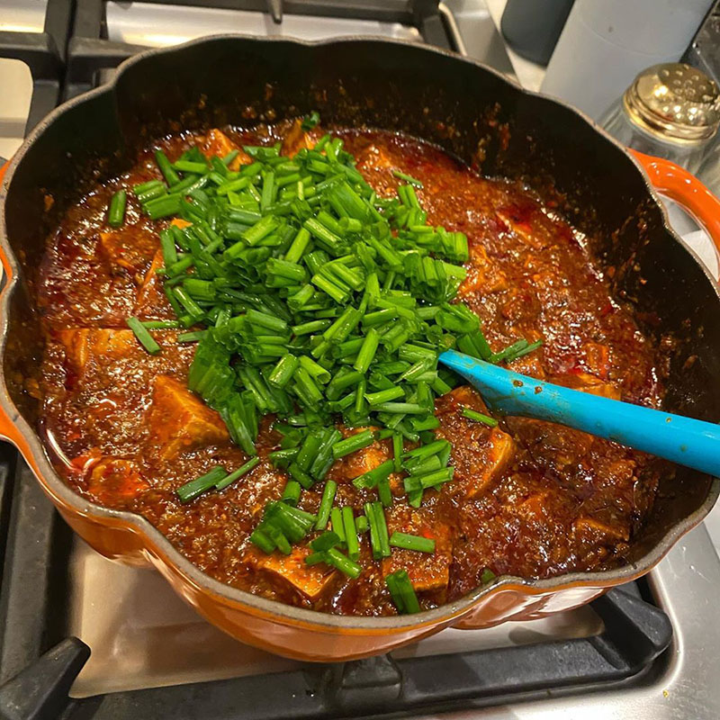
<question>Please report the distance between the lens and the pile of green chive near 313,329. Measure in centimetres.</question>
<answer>30.4 centimetres</answer>
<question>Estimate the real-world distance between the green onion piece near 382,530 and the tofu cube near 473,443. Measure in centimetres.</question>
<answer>4.4 centimetres</answer>
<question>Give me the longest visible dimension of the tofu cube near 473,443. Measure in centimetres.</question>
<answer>3.3 centimetres</answer>
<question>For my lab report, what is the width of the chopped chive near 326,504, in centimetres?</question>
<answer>0.3 centimetres</answer>
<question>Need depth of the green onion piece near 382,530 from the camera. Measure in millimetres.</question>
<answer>287 millimetres</answer>
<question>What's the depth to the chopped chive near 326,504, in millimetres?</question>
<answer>289 millimetres</answer>
